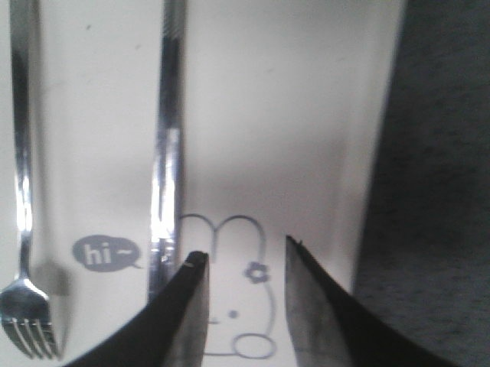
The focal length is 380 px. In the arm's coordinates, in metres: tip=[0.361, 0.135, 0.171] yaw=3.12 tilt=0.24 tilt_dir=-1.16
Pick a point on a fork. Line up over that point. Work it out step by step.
Fork: at (24, 303)
Where the gripper would land: (263, 227)
Offset right in the image ≈ -0.104 m
Offset up in the image ≈ -0.029 m
Image right, in the arm's axes = (cos(yaw), sin(yaw)) = (cos(3.12), sin(3.12)) = (-1.000, 0.022)
Image up, in the arm's axes = (-sin(yaw), cos(yaw)) = (-0.022, -1.000)
Move = offset right × image right + offset up × image up = -0.104 × (-1.000, 0.022) + (-0.029) × (-0.022, -1.000) = (0.105, 0.027) m
New position = tip + move = (0.361, 0.135) + (0.105, 0.027) = (0.466, 0.162) m
Distance to move = √(0.105² + 0.027²) = 0.108 m
Lined up before the move (within 0.02 m)? 0.108 ≥ 0.02, so no
